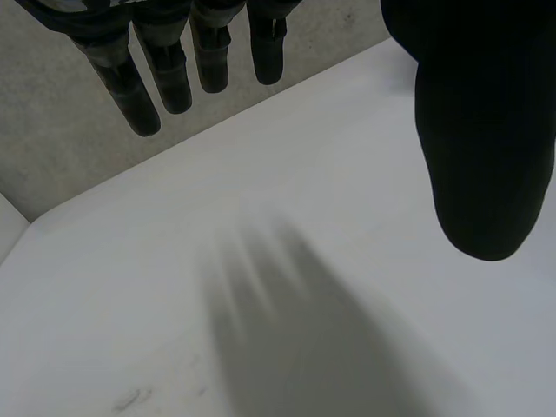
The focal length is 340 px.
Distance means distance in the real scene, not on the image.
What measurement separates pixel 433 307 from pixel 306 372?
0.077m

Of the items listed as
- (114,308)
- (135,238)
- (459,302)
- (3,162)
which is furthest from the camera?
(3,162)

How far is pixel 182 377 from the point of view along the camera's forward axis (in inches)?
8.27

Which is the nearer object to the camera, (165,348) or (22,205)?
(165,348)

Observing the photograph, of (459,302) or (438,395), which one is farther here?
(459,302)

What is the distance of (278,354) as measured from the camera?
0.197 m

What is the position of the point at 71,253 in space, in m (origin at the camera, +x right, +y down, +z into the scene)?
(-0.267, 0.054, 0.436)

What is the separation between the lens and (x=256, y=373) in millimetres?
192

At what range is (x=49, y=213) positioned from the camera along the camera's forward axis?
672 millimetres

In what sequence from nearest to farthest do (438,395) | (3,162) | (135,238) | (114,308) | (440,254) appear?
(438,395) → (440,254) → (114,308) → (135,238) → (3,162)

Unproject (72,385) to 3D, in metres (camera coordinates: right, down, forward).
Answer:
(-0.147, 0.124, 0.240)

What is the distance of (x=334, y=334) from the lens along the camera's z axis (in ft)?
0.633

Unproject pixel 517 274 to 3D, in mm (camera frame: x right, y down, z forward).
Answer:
(127, 34, 181)

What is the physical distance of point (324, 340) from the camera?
0.193 m

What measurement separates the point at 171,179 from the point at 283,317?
375mm

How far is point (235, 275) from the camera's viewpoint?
0.889 ft

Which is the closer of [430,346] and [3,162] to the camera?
[430,346]

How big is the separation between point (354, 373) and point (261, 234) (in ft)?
0.518

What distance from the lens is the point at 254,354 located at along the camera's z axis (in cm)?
20.4

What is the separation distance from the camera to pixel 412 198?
0.264m

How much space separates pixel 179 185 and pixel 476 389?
0.432 metres

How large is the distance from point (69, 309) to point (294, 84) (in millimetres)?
604

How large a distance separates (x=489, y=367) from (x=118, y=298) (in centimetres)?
28.8
